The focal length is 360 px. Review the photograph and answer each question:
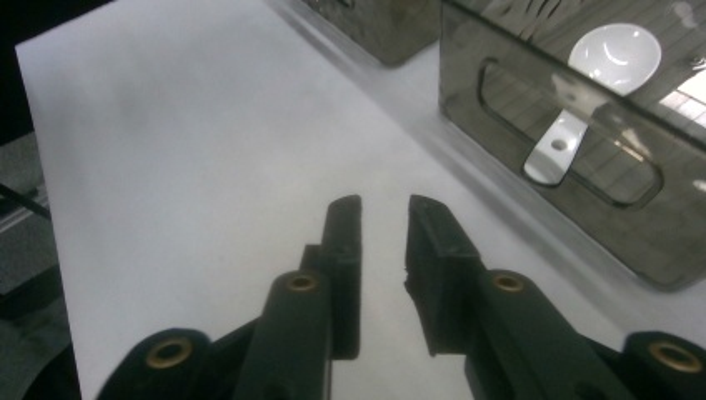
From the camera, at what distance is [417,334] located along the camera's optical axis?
0.542 feet

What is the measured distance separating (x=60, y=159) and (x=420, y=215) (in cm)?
29.6

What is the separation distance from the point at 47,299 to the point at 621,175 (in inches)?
18.13

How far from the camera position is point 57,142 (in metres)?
0.28

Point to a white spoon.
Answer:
(611, 54)

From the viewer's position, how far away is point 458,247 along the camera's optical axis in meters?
0.08

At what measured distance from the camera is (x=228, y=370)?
0.06 meters

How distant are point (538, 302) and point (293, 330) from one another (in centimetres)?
4.3

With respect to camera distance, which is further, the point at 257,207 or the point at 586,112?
the point at 257,207

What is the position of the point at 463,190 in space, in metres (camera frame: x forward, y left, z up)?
(0.197, -0.060, 0.005)

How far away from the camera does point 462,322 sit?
76mm

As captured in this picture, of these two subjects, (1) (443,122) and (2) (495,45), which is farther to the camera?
(1) (443,122)

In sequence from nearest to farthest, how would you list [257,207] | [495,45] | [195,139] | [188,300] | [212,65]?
[495,45], [188,300], [257,207], [195,139], [212,65]

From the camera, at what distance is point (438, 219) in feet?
0.29

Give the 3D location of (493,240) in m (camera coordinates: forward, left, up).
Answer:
(0.180, -0.070, -0.020)

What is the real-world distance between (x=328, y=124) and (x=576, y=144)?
141 millimetres

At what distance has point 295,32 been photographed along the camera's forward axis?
293 mm

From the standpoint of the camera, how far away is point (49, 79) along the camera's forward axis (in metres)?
0.32
